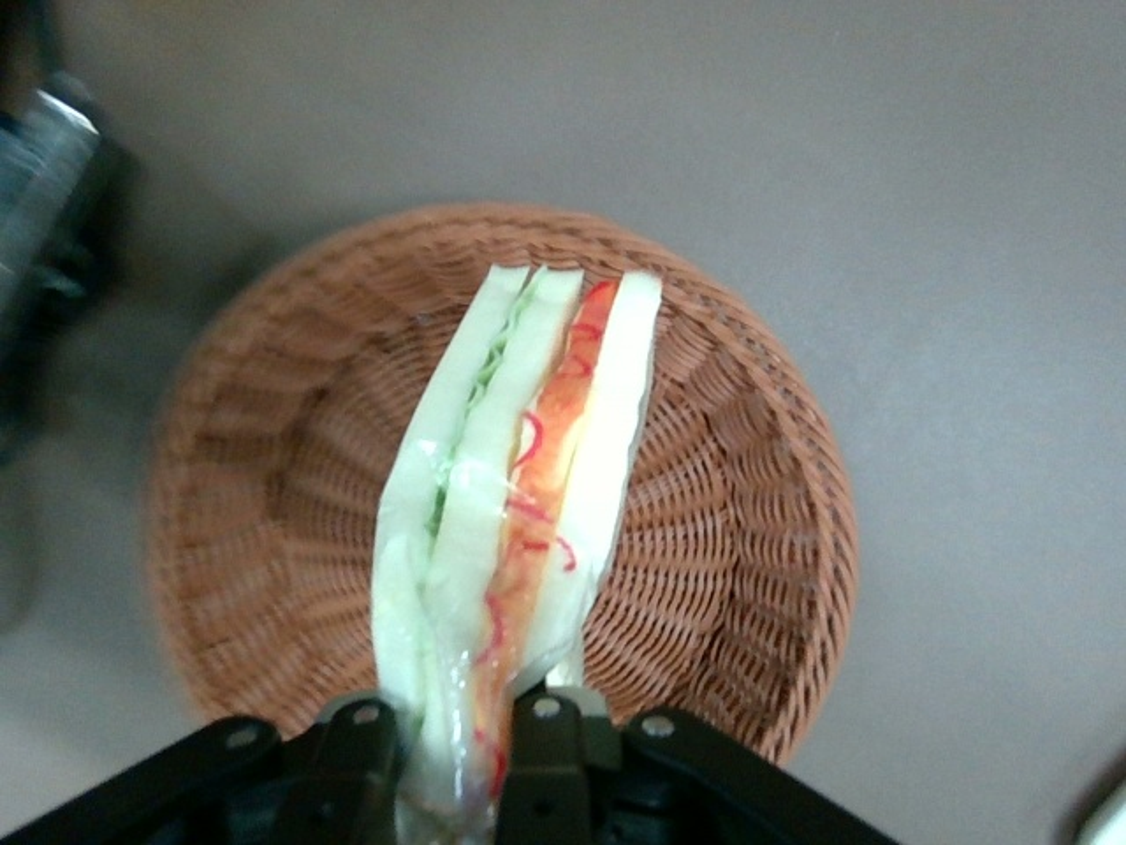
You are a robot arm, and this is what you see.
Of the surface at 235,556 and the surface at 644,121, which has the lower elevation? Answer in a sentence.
It's the surface at 644,121.
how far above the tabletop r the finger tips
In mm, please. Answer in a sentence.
The tips are 160 mm up.
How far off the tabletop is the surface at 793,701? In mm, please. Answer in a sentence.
Its height is 59 mm.
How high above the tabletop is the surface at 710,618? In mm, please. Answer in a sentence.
Its height is 16 mm.
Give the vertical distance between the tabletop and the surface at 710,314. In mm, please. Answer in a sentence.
Its height is 58 mm.
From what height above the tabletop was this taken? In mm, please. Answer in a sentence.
It's 312 mm up.
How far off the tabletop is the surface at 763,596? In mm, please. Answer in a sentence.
Its height is 29 mm.
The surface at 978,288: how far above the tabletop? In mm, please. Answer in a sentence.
Its height is 0 mm.
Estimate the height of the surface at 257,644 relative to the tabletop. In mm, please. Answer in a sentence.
It's 39 mm up.
